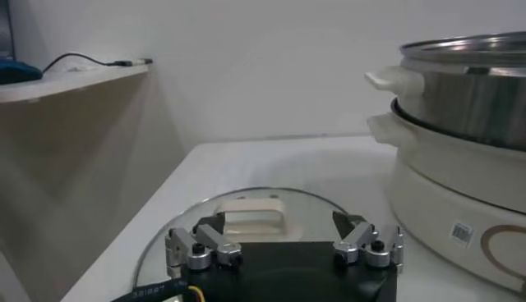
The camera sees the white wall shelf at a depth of 41.9 cm.
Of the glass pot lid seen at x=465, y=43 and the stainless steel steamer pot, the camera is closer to the stainless steel steamer pot.
